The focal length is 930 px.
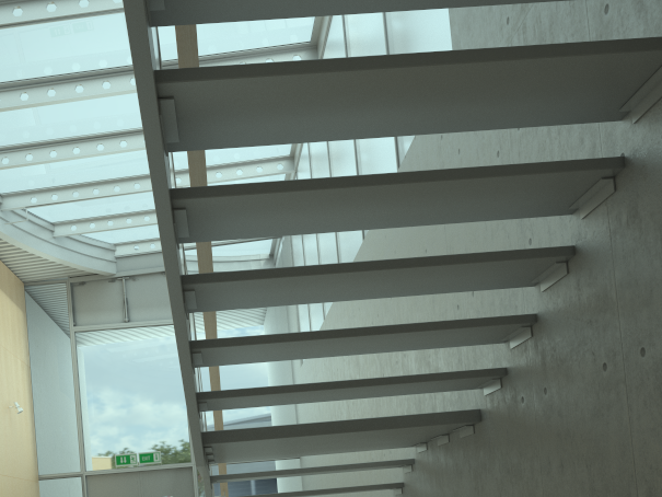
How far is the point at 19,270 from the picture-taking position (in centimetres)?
1596

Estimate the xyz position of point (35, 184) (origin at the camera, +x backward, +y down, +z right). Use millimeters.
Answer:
(-13517, -890, -4193)

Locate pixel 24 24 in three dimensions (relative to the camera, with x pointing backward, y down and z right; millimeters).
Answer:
(-8935, -1967, -2779)

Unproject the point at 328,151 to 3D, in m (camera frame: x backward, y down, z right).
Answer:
(-10.73, -1.01, -0.04)

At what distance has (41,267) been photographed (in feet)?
52.5

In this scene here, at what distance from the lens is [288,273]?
11.8ft

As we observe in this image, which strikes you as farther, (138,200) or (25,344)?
(25,344)

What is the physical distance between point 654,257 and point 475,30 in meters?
2.21

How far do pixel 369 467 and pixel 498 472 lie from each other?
7.05 ft

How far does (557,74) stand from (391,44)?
435cm

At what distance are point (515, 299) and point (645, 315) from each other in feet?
4.25

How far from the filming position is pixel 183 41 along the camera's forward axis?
12.3 ft

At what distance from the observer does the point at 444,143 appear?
5655mm

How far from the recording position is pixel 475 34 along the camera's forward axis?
16.4 ft

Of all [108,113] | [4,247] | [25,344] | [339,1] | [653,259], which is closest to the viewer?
[339,1]

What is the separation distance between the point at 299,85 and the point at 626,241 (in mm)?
1264

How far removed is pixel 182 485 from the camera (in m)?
16.1

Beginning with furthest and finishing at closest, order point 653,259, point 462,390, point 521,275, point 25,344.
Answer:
point 25,344 > point 462,390 > point 521,275 > point 653,259

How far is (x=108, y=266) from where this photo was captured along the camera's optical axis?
16.9 meters

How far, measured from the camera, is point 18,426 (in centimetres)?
1469

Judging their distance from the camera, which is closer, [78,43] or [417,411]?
[417,411]

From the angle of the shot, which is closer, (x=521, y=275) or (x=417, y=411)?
(x=521, y=275)

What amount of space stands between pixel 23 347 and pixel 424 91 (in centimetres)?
1434
